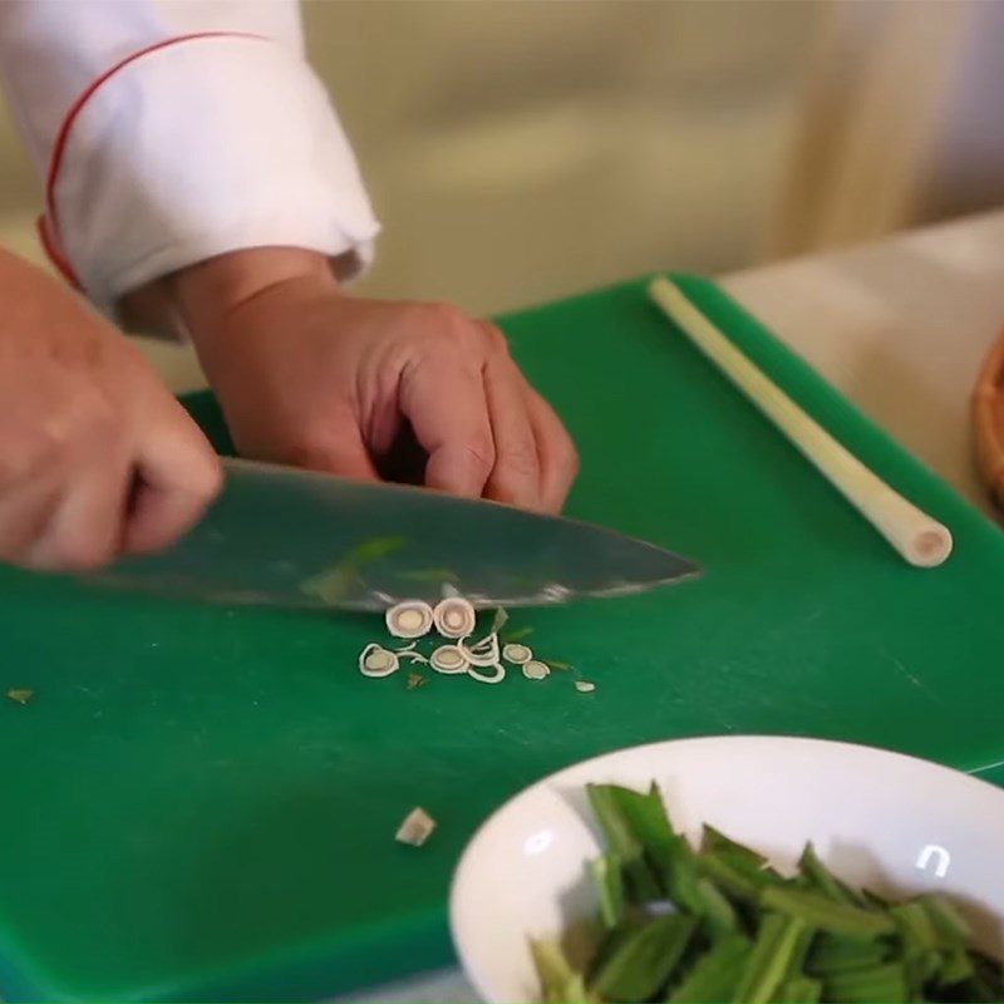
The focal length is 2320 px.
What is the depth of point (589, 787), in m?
0.664
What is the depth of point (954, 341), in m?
1.021
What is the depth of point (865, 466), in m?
0.900
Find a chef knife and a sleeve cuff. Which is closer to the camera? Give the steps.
Chef knife: pixel (387, 550), depth ≈ 79.2 cm
Sleeve cuff: pixel (201, 165), depth ≈ 87.4 cm
Depths: 79.2 < 87.4
Closer to the camera: chef knife
